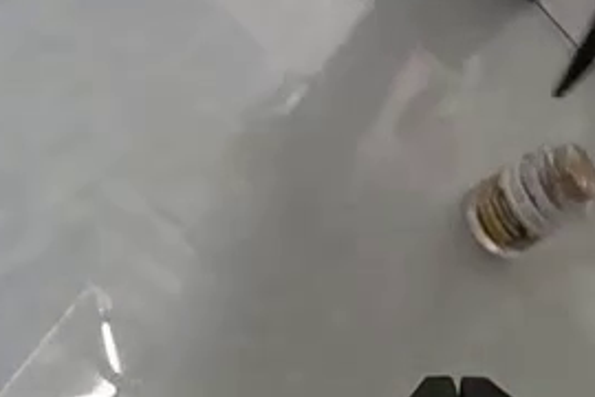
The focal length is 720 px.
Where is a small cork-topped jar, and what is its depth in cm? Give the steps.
Location: (521, 204)
Edges: (472, 233), (592, 163)
Apparent size = sqrt((592 - 472)^2 + (233 - 163)^2) = 139 px
Real size: about 6.5 cm
Depth = focal length * real size / apparent size = 720 * 6.5 / 139 = 33.7 cm
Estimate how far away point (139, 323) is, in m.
0.229
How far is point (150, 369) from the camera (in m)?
0.226
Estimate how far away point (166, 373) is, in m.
0.229
